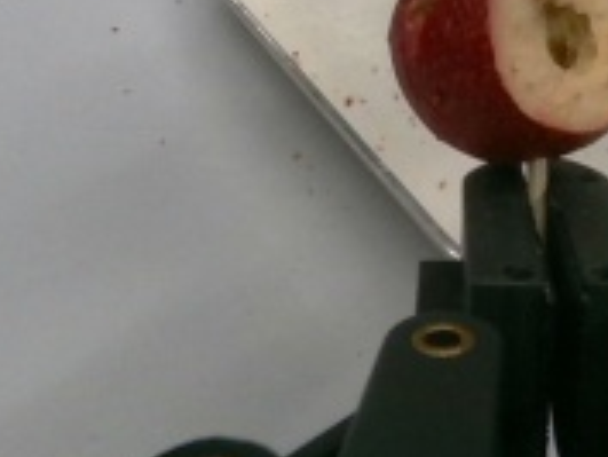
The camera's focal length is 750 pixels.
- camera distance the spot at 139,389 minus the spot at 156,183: -0.025 metres
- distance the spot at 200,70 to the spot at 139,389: 0.082 metres
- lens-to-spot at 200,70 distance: 0.191 metres
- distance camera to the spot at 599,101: 0.080 metres
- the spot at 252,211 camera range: 0.168 metres
